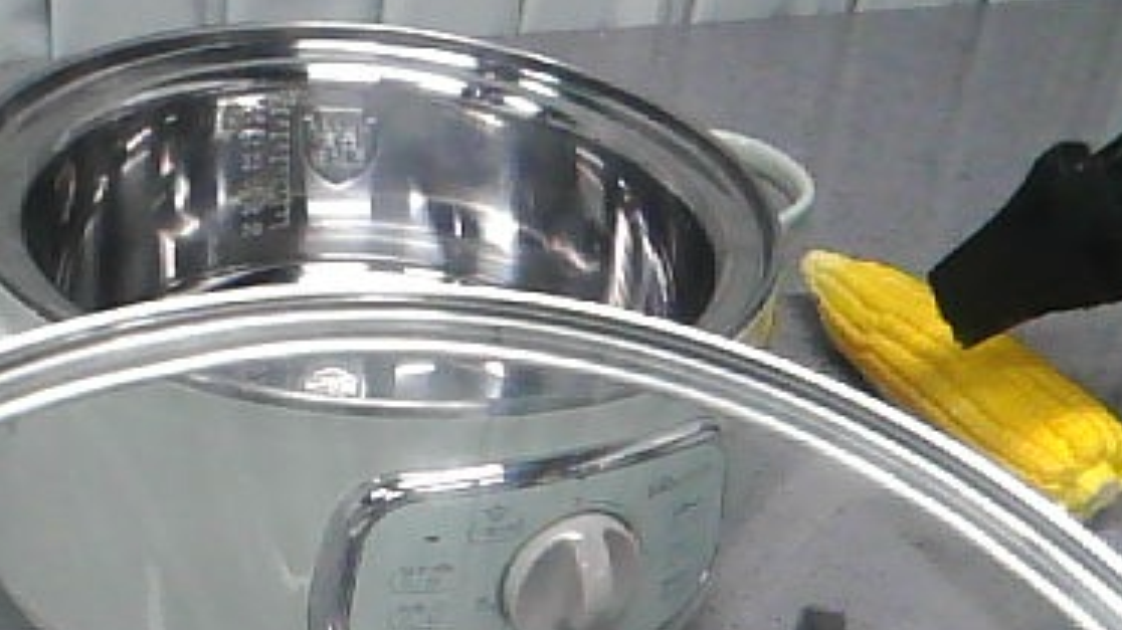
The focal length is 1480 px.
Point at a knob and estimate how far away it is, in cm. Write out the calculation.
Location: (571, 580)
Edge pixels: (505, 614), (637, 548)
Size in pixels = √((637 − 505)² + (614 − 548)²) = 148 px
Real size ≈ 3.9 cm
Depth = focal length × real size / size in pixels = 1480 × 3.9 / 148 = 39.0 cm
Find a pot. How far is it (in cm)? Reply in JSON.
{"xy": [450, 526], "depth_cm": 35.4}
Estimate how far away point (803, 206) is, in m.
0.475
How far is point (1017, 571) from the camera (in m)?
0.189
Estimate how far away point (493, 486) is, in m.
0.353
